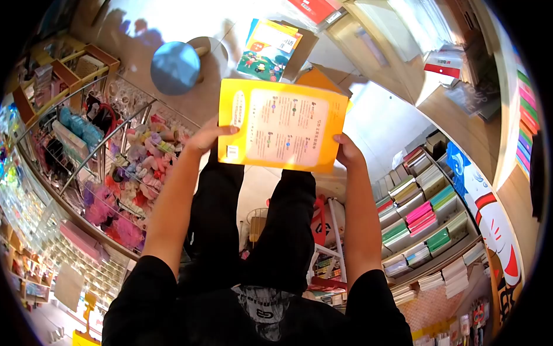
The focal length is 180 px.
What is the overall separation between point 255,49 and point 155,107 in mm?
581

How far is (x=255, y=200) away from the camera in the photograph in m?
1.515

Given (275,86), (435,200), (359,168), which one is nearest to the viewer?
(275,86)

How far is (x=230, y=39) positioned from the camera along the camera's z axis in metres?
0.682

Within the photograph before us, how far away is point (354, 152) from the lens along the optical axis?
0.430 m

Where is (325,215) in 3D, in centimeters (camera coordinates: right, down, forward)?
(37.7, 32.3, 133.9)

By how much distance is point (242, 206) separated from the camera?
5.403 feet

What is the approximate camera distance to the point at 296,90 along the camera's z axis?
38.0cm

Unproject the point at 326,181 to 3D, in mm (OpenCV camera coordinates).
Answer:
(368, 65, 1295)

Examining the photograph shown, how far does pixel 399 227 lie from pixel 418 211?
164 mm

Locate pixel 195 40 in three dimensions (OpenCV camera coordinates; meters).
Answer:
(-0.395, -0.665, 0.657)

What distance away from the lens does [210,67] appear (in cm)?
77.9

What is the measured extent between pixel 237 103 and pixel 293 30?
0.480m

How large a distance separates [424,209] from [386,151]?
0.495 meters

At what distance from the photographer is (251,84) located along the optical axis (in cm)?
37.2

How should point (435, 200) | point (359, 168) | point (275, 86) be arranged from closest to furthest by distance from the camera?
1. point (275, 86)
2. point (359, 168)
3. point (435, 200)

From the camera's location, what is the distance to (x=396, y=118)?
95.3 cm

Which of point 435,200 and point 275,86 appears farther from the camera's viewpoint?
point 435,200

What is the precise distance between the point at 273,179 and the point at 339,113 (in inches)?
37.35

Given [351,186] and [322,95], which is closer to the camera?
[322,95]

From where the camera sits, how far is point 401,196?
103.2cm

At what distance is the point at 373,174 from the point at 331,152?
106.0cm
